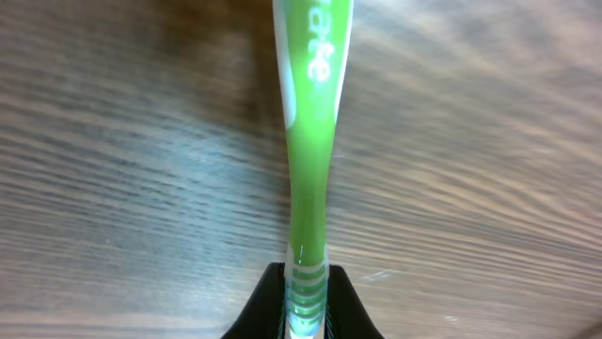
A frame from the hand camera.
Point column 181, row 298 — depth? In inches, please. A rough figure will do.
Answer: Around 5 in
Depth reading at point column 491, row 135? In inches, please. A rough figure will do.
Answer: Around 4 in
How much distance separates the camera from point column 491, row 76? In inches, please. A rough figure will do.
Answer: Around 3 in
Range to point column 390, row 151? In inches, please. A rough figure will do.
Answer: Around 4 in
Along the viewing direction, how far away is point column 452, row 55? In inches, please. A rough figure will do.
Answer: Around 3 in
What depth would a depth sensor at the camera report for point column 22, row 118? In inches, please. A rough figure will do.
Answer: Around 3 in
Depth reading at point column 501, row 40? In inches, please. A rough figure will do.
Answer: Around 3 in
